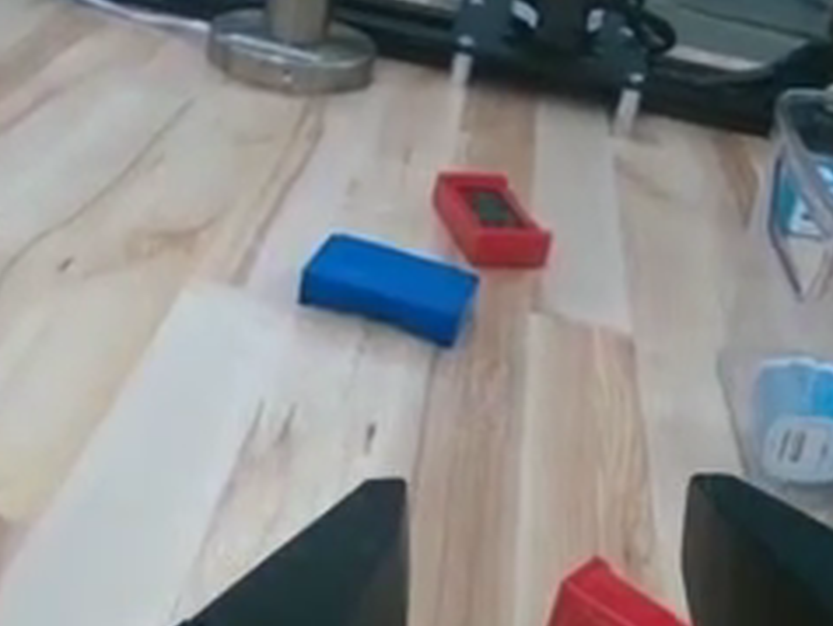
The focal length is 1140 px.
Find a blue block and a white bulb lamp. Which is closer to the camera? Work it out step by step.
Blue block: pixel (369, 281), depth ≈ 43.2 cm
White bulb lamp: pixel (285, 50), depth ≈ 65.1 cm
Comparison: 43.2 < 65.1
Answer: blue block
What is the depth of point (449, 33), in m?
0.739
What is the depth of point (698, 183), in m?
0.638
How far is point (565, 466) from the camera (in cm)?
37.8
